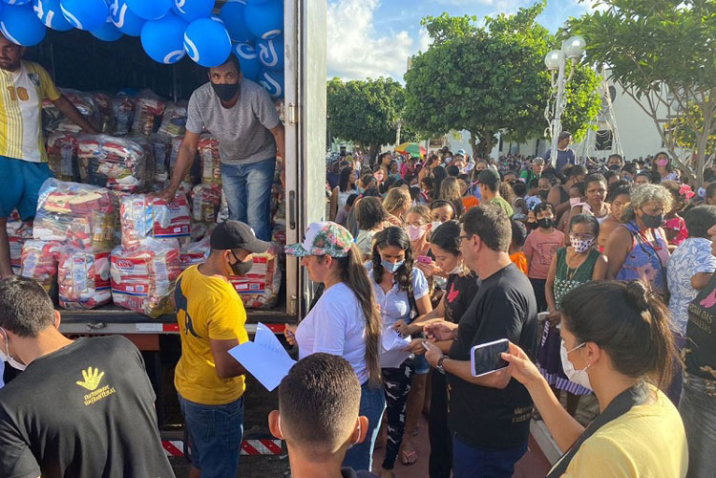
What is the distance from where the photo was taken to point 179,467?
11.5ft

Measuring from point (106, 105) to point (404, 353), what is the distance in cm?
385

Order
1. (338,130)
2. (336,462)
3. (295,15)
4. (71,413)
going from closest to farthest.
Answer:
(336,462)
(71,413)
(295,15)
(338,130)

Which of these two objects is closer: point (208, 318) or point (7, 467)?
point (7, 467)

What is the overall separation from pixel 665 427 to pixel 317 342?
1.41 m

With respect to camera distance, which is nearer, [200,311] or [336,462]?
[336,462]

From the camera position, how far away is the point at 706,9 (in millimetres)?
7844

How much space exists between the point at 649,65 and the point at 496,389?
8883 mm

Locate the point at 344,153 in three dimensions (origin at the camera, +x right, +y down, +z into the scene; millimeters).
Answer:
(-768, -4739, 26453)

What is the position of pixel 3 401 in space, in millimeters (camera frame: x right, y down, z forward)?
(-1165, 532, 1567)

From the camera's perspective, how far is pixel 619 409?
137 centimetres

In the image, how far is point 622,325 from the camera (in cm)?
145

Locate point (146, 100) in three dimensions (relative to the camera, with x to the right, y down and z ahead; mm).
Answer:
(-2139, -1395, 4824)

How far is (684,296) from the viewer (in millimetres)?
3264

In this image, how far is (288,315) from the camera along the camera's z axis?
3.53m

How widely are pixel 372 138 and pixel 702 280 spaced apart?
3244cm

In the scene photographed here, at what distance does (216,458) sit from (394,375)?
119 centimetres

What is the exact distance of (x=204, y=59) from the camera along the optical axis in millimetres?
3398

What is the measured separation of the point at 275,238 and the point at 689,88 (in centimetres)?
894

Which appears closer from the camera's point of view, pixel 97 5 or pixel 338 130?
pixel 97 5

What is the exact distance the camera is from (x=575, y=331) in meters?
1.55

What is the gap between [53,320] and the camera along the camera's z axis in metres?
1.92

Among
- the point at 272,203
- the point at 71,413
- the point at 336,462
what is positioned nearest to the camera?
the point at 336,462
